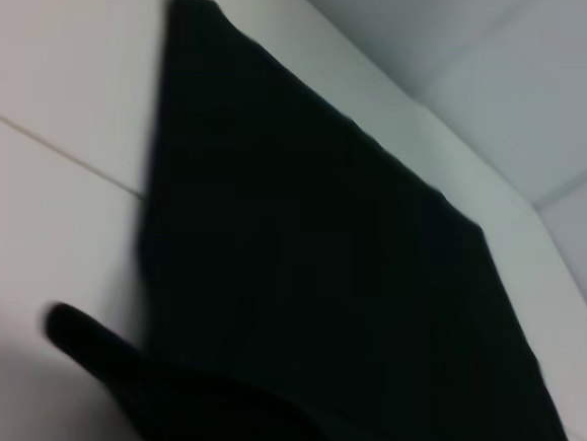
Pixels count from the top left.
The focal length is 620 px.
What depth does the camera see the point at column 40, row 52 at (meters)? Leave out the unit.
0.352
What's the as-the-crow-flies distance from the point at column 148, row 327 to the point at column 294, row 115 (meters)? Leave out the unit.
0.313
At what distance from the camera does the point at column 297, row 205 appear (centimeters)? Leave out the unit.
46.6
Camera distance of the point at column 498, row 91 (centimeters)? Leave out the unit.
98.2
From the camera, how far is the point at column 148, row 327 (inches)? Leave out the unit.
11.5
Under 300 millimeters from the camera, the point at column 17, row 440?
yes
